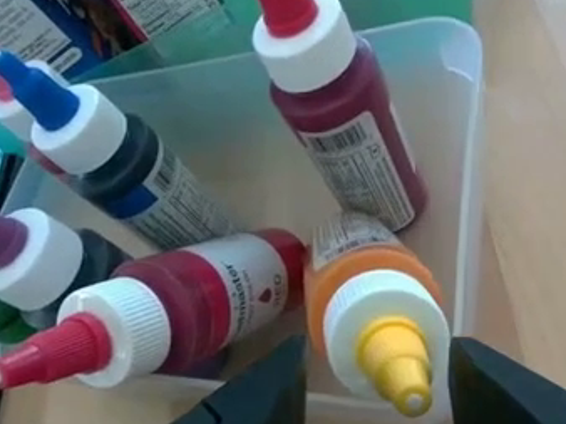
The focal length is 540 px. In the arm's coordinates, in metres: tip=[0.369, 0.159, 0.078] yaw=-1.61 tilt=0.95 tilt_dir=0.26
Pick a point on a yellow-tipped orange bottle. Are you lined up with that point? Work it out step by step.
Yellow-tipped orange bottle: at (375, 320)
Spot straight below the gripper: (376, 360)
Offset right in the picture ≈ 0.000 m
Offset up in the picture ≈ 0.009 m
Picture right, in the arm's axes = (cos(yaw), sin(yaw)) = (cos(-1.61), sin(-1.61)) = (-0.039, -0.999)
Picture up, in the arm's axes = (-sin(yaw), cos(yaw)) = (0.999, -0.039)
Move = offset right × picture right + offset up × picture up = 0.000 × (-0.039, -0.999) + 0.009 × (0.999, -0.039) = (0.009, 0.000) m
New position = tip + move = (0.369, 0.159) + (0.009, 0.000) = (0.378, 0.159) m
Length of the move = √(0.009² + 0.000²) = 0.009 m
Lined up (within 0.02 m)? 0.009 < 0.02, so yes
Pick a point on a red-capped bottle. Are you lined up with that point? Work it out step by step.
Red-capped bottle: at (163, 309)
Spot straight below the gripper: (376, 360)
Offset right in the picture ≈ -0.060 m
Offset up in the picture ≈ 0.025 m
Picture right, in the arm's axes = (cos(yaw), sin(yaw)) = (cos(-1.61), sin(-1.61)) = (-0.039, -0.999)
Picture up, in the arm's axes = (-sin(yaw), cos(yaw)) = (0.999, -0.039)
Move = offset right × picture right + offset up × picture up = -0.060 × (-0.039, -0.999) + 0.025 × (0.999, -0.039) = (0.027, 0.059) m
New position = tip + move = (0.369, 0.159) + (0.027, 0.059) = (0.396, 0.218) m
Length of the move = √(0.027² + 0.059²) = 0.065 m
Lined up (within 0.02 m)? 0.065 ≥ 0.02, so no
